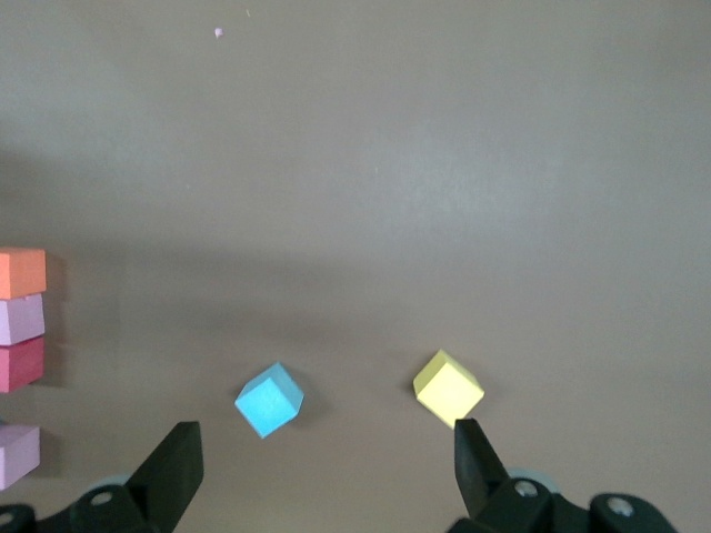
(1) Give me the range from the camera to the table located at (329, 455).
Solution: 617 millimetres.
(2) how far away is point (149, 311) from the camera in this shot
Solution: 603 millimetres.
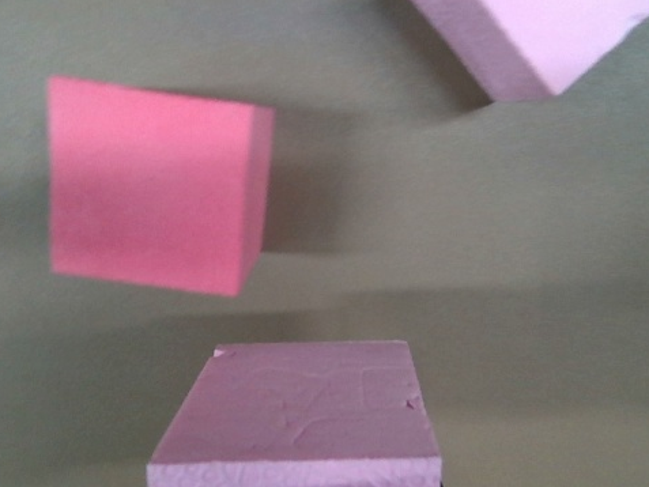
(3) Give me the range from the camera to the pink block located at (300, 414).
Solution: 121 millimetres.
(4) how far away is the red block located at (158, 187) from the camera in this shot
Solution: 160 millimetres.
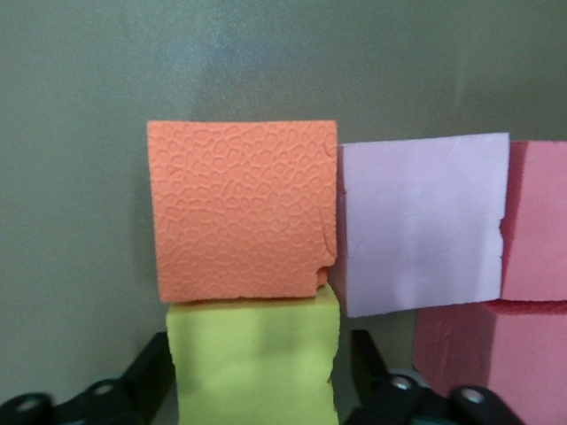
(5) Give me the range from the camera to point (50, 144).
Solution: 158 millimetres.
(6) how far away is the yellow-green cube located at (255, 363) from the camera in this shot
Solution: 120 millimetres.
